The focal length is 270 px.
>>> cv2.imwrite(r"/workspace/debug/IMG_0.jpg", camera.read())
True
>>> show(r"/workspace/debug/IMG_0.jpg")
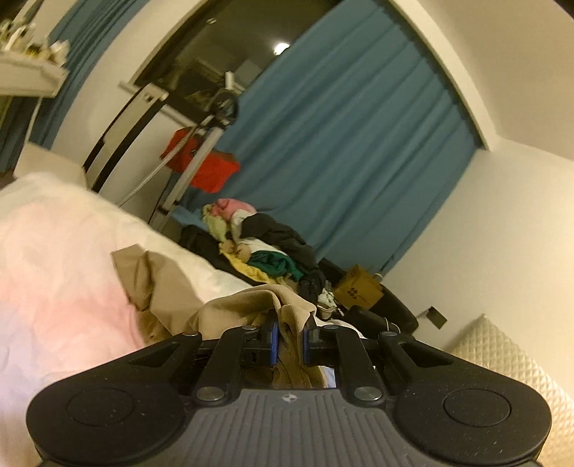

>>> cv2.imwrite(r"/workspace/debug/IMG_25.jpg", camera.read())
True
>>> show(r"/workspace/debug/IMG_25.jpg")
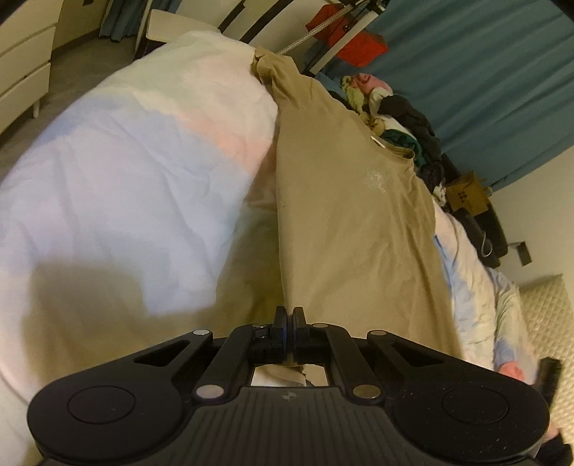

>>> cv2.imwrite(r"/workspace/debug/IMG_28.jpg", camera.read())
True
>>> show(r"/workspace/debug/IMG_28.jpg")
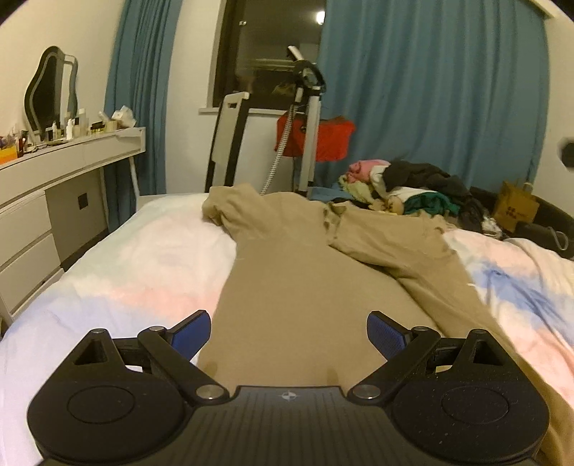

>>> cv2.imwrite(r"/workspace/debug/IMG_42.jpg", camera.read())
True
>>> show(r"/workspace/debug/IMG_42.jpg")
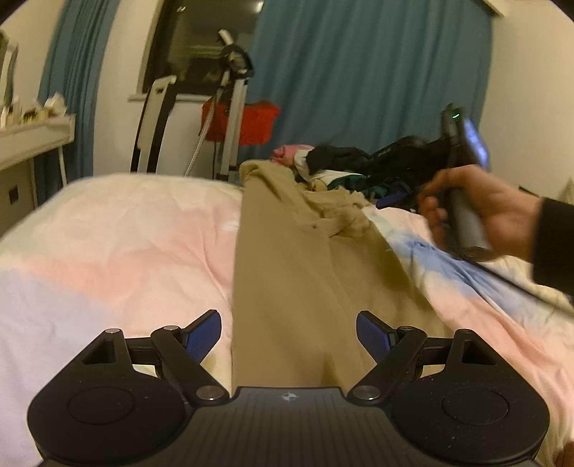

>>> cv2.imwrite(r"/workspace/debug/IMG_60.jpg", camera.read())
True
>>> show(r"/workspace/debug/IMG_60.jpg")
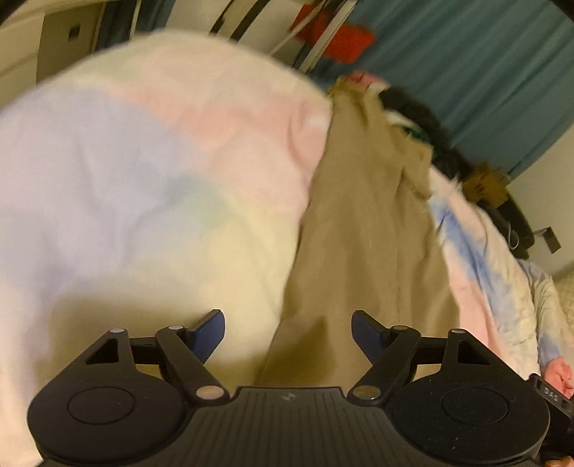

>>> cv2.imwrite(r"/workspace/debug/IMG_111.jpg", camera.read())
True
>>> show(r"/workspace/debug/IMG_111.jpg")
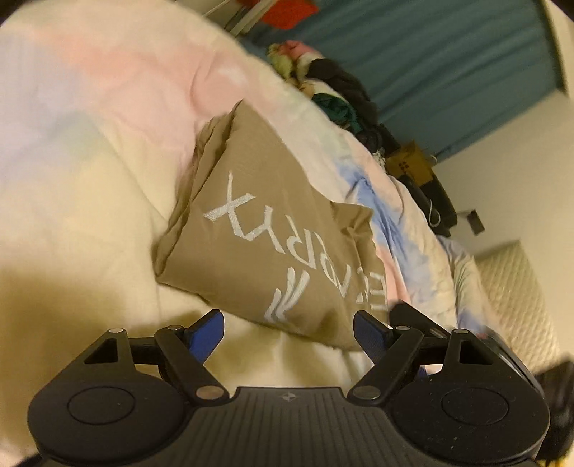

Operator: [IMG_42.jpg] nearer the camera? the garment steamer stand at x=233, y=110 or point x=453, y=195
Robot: Point x=453, y=195.
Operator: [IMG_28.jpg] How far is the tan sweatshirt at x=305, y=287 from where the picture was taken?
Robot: 0.34 m.
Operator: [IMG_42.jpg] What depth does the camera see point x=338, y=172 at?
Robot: 1.18 m.
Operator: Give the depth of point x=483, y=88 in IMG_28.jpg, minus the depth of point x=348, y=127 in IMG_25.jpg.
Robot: 0.59 m.
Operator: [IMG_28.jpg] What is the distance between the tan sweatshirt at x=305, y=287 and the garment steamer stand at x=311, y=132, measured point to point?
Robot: 0.78 m.
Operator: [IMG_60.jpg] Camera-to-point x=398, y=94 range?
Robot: 0.99 m.
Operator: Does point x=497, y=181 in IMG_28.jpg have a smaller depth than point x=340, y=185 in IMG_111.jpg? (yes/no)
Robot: No.
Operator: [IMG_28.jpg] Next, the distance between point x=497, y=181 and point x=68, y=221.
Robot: 2.78 m.
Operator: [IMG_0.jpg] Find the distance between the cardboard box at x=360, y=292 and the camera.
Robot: 1.84 m.
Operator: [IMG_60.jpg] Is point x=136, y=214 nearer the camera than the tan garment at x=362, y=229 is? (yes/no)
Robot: Yes.
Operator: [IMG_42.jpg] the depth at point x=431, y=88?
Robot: 1.42 m.
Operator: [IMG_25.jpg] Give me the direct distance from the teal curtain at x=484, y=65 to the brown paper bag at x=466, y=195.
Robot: 0.95 m.
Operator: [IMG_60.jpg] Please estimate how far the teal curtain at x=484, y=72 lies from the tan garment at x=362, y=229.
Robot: 1.70 m.
